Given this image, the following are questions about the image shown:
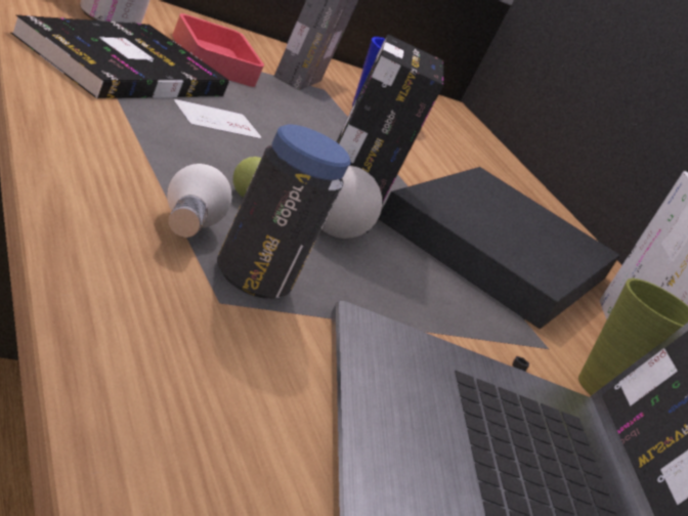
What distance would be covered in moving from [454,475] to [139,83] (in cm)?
54.3

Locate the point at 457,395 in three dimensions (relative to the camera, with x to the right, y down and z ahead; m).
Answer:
(0.084, 0.102, 0.735)

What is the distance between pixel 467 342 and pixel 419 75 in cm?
24.3

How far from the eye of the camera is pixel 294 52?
4.093 ft

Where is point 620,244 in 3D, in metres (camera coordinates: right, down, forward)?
(0.344, -0.017, 1.235)

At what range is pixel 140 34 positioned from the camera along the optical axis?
111.1 cm

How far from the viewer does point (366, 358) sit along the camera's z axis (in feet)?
2.372

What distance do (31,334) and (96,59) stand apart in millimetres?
456

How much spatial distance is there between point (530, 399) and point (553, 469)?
85 millimetres

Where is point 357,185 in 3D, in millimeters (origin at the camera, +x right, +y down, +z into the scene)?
(12, -64, 880)

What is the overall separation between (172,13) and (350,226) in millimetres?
568

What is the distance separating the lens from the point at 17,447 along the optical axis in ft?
4.703

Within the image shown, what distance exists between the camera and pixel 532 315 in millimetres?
940

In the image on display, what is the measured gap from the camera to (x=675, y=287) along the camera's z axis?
0.922m

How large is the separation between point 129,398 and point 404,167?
2.160 feet

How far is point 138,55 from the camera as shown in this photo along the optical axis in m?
1.046

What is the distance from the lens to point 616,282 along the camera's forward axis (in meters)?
1.053

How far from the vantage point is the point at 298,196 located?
71.2cm
